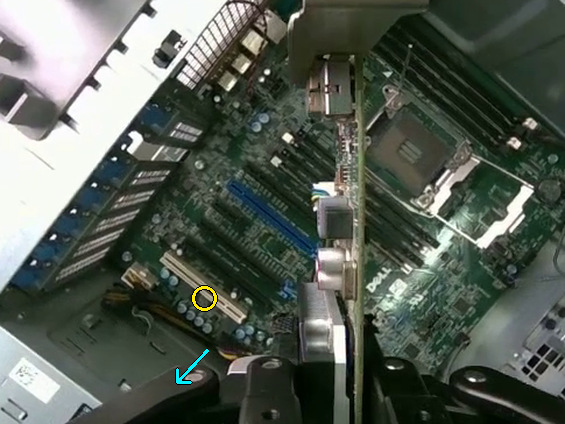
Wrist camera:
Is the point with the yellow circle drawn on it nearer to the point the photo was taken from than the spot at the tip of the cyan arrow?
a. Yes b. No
b
